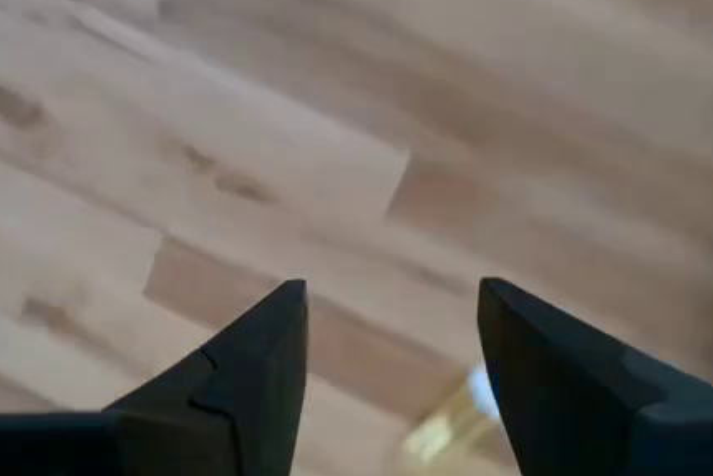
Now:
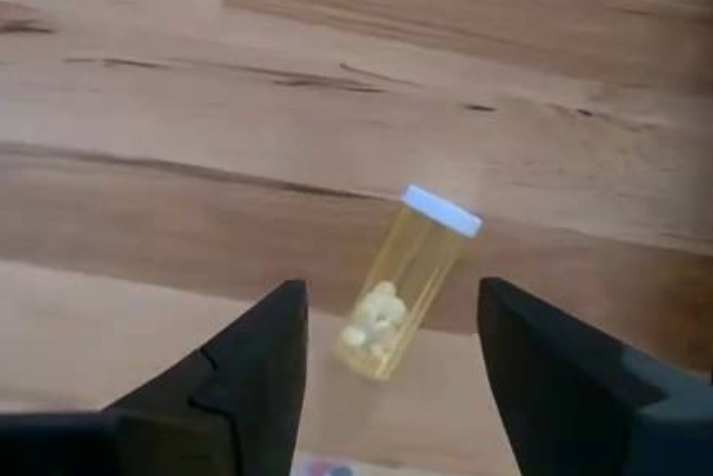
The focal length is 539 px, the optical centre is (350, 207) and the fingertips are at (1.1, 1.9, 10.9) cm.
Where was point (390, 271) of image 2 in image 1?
[458, 411]
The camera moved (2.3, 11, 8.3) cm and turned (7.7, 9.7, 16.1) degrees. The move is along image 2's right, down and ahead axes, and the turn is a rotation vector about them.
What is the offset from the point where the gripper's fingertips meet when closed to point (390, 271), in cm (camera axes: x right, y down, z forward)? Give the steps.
Same point in image 1: (458, 411)
Lens distortion: small
With the camera's turn undone = (458, 411) rotated by (-7.7, -9.7, -16.1) degrees = (434, 463)
Shift in y = 463 - 271 = 192 px
Pixels from centre = 463 - 207 = 256 px
Depth = (focal length * move down - pixels from centre * move ahead) / shift = (539 * 11 - 256 * 8.3) / 192 = (5929 - 2124.8) / 192 = 3804.2 / 192 = 19.8 cm
Right of the camera = (x - centre x) * depth / focal length = (390 - 350) * 19.8 / 539 = 1.5 cm
Down from the camera = (y - centre y) * depth / focal length = (271 - 207) * 19.8 / 539 = 2.4 cm
From the fingertips = (right, down, depth) - fingertips = (1.5, 2.4, 19.8) - (1.1, 1.9, 10.9) = (0.4, 0.5, 8.9) cm
Is that point where the fingertips would close? no
